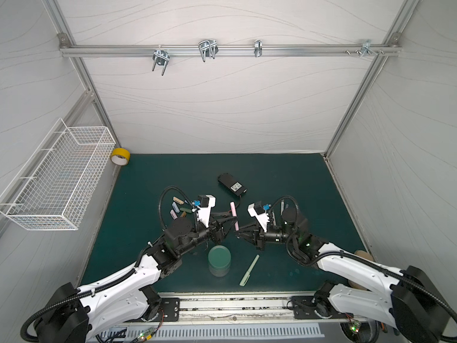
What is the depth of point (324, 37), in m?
0.816
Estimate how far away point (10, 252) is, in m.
0.590
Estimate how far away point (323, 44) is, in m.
0.829
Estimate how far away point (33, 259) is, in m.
0.656
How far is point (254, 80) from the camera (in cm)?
93.6
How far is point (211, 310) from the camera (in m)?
0.765
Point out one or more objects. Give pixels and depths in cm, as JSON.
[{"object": "aluminium base rail", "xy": [194, 307], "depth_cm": 76.4}, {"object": "small metal ring clamp", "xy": [258, 51], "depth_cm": 79.6}, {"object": "green lidded round container", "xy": [219, 256], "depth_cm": 76.9}, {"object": "metal bracket clamp", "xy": [366, 47], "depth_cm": 78.3}, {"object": "metal u-bolt clamp", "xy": [160, 56], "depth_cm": 81.0}, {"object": "black battery box", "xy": [230, 182], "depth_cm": 109.8}]
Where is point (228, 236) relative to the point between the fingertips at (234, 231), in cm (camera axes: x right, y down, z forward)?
-2.5, -0.3, -7.1
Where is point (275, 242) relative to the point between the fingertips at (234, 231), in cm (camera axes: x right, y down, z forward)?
12.2, 1.8, -5.8
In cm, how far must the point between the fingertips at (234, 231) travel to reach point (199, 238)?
14.9
